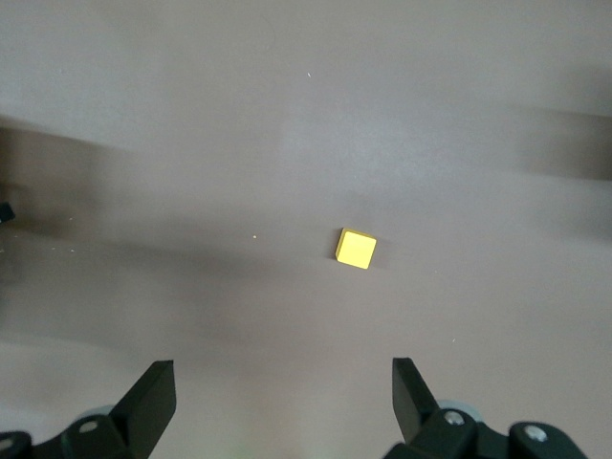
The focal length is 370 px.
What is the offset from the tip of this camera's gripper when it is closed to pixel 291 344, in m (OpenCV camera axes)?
(-0.020, 0.141, 0.490)

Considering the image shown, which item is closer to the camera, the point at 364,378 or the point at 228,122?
the point at 228,122

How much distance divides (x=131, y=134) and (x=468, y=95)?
54.5cm

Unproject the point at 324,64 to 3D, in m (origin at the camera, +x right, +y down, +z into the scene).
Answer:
(0.026, -0.262, 0.579)

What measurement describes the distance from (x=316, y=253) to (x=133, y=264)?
31.7 centimetres

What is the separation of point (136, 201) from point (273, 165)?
238 mm

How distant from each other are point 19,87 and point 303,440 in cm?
77.6

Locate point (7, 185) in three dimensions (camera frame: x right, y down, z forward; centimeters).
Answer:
(-50.7, -7.6, 61.7)

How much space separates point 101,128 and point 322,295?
458 millimetres

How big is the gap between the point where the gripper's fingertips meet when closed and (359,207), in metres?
0.471

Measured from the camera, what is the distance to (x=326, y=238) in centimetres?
62.4

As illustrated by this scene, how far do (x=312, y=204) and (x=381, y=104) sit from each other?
0.193 m

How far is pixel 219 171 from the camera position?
0.608m

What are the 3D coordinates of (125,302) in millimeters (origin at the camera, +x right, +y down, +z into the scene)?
(-321, 126, 646)

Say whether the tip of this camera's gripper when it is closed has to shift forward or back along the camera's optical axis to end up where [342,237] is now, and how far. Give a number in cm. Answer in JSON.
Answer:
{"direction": "forward", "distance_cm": 41.9}

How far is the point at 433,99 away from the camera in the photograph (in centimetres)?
58.5

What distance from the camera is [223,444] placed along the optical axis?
2.255ft

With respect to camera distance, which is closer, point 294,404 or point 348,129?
point 348,129

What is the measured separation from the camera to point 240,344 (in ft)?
2.150

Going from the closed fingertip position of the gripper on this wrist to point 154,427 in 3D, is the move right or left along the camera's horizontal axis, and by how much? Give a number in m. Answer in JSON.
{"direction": "left", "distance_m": 0.045}

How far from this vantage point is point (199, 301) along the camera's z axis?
2.113 ft

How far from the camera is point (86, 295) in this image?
2.119 ft

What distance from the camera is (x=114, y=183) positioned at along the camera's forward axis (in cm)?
61.4

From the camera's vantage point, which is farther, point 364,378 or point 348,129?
point 364,378

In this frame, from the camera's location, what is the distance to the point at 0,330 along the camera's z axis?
659mm
